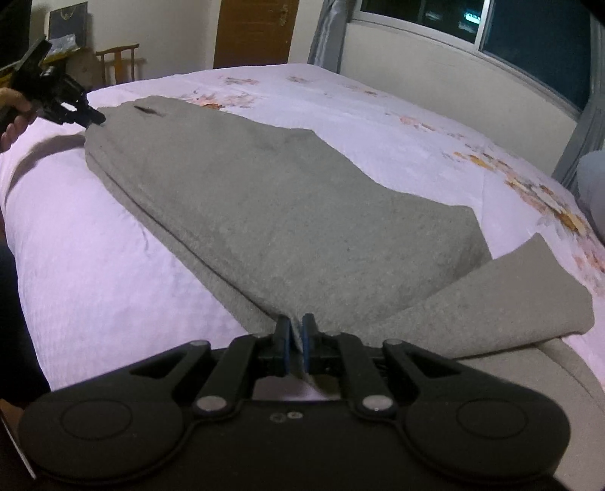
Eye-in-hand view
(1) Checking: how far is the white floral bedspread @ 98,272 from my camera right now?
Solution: 15.5 cm or so.
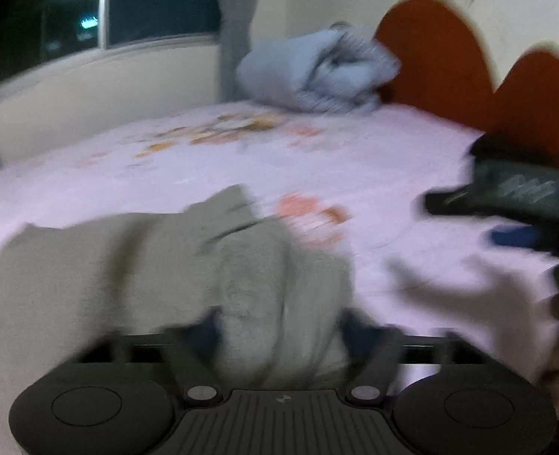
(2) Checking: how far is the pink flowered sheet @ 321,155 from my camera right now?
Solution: 52.9 cm or so.
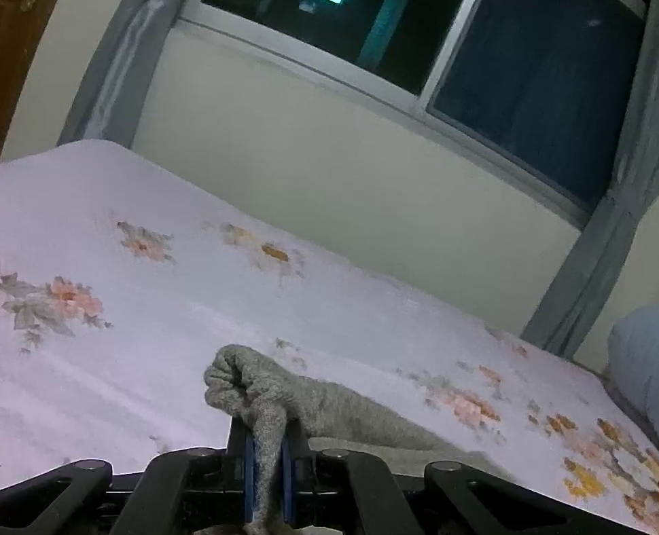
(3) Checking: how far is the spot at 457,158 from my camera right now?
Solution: 159.9 cm or so.
